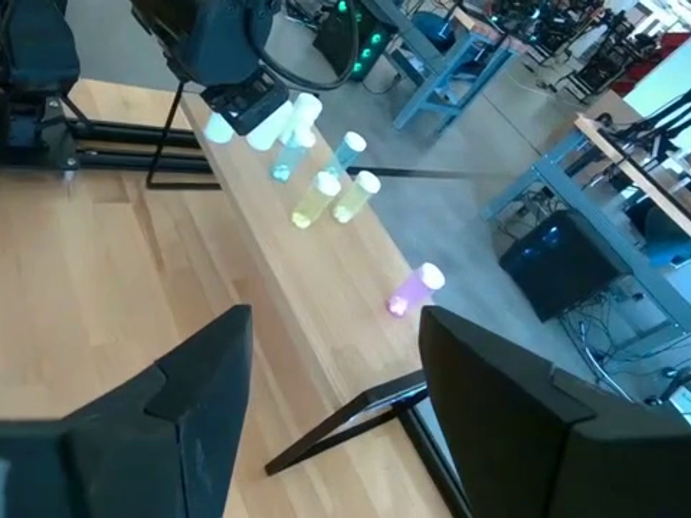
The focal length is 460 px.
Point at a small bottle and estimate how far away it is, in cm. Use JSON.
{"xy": [324, 189], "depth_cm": 45.1}
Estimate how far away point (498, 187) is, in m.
3.837
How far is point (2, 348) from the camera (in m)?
0.411
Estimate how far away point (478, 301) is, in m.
2.610
